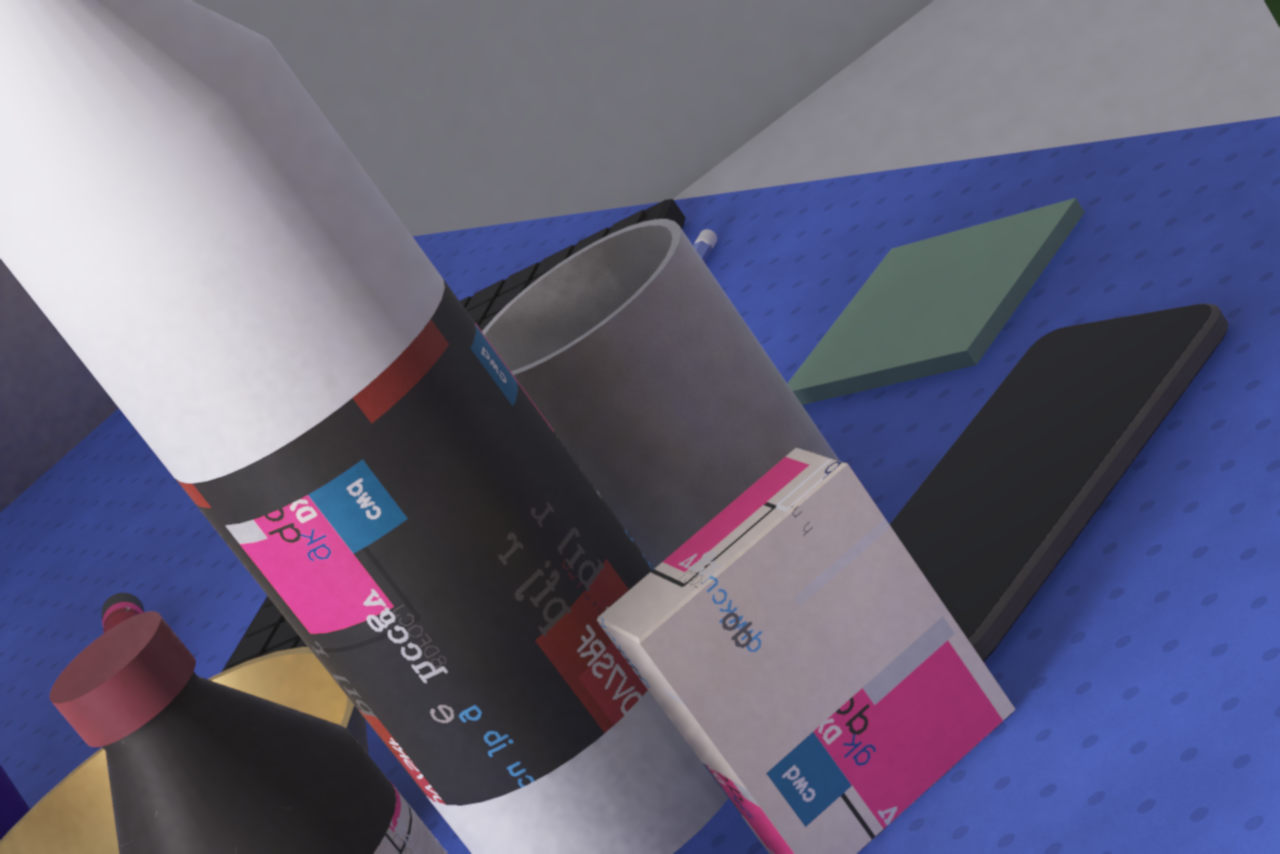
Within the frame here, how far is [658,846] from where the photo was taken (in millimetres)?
750

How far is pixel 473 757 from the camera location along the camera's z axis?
739mm

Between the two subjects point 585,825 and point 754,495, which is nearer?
point 754,495

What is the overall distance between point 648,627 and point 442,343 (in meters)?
0.100

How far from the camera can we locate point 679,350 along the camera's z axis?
80.9 cm

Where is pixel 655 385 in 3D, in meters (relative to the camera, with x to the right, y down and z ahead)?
(0.004, -0.012, 0.807)

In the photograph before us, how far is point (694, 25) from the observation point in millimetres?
3597

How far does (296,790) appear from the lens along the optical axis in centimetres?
61.0

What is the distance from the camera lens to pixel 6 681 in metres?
1.221

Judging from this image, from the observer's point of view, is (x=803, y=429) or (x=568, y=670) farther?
(x=803, y=429)

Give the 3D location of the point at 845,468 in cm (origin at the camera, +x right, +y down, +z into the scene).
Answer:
(5.0, 1.0, 68.0)

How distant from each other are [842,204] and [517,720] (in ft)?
1.359

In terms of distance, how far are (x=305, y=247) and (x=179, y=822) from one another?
15.7 centimetres

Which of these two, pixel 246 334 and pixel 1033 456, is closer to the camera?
pixel 246 334

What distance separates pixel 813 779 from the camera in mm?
688

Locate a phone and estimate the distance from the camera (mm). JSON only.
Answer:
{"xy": [1047, 459], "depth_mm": 794}

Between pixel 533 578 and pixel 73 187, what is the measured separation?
0.507 ft

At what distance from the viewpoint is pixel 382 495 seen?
70.7cm
